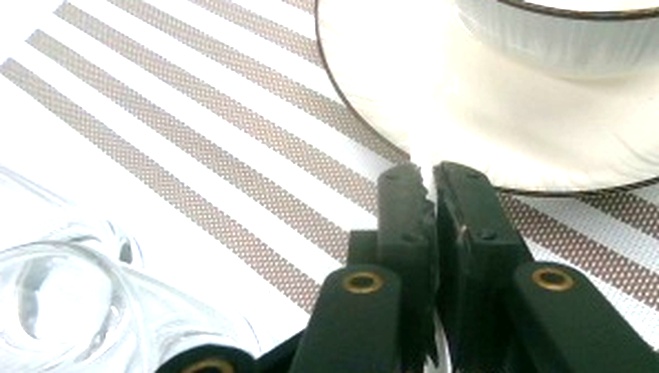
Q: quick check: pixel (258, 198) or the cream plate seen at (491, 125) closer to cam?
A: cream plate seen at (491, 125)
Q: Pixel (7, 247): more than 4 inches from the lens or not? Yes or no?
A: Yes.
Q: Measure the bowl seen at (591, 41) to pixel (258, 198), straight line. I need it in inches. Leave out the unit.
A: 5.6
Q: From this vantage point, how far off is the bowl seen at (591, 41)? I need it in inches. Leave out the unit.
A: 4.8
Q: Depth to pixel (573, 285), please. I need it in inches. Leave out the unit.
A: 2.6
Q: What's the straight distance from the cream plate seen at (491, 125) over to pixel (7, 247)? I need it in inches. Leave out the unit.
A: 8.9
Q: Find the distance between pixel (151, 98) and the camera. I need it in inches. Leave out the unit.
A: 10.0
